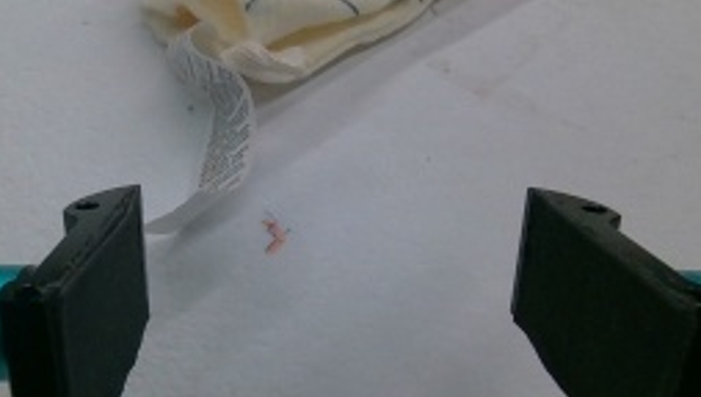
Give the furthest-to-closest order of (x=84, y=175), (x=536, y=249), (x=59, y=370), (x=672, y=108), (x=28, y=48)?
(x=672, y=108), (x=28, y=48), (x=84, y=175), (x=536, y=249), (x=59, y=370)

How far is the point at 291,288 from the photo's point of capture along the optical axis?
0.155 meters

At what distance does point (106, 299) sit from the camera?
0.080 m

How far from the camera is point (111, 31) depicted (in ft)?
0.670

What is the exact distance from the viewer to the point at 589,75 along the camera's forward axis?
0.224m

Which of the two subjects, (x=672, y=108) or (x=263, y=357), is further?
(x=672, y=108)

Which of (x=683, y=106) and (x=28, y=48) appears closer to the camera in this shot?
(x=28, y=48)

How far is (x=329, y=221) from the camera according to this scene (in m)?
0.169

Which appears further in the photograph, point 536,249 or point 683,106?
point 683,106

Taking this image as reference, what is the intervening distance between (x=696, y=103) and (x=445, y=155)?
0.097 meters

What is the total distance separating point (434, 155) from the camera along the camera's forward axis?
190 millimetres

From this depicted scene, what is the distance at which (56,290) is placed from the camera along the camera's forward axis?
66 millimetres

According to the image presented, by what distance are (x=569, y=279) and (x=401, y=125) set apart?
0.362 ft

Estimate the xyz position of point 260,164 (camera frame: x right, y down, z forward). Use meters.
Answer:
(-0.027, -0.010, 0.178)

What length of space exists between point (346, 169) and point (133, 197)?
0.305 ft

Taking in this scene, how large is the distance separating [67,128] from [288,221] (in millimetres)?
75

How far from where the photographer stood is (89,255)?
7.6cm

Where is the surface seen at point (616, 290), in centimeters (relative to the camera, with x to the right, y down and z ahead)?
(3.4, 1.2, 8.3)

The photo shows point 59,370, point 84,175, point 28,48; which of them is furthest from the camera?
point 28,48

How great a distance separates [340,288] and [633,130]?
11.8 centimetres

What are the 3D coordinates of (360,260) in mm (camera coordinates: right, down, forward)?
(2, 17, 163)

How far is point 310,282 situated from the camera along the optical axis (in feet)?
0.515

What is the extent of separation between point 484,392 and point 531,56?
13.1 cm
